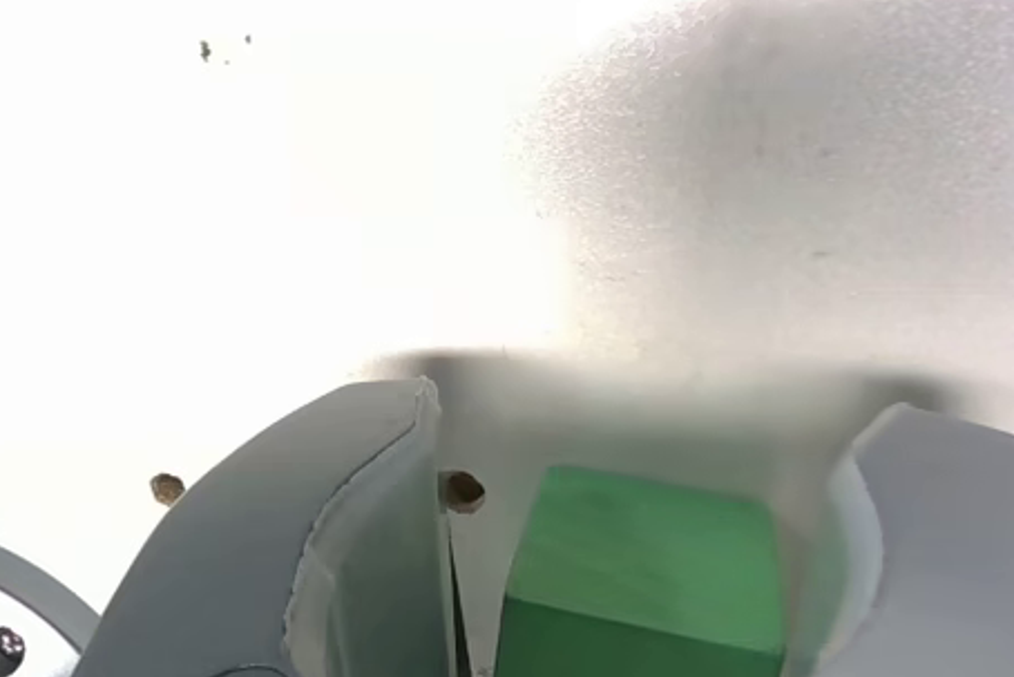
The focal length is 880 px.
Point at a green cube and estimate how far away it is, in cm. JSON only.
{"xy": [644, 584], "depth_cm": 13.1}
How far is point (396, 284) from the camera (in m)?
0.15
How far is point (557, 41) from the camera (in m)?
0.12
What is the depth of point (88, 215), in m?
0.16
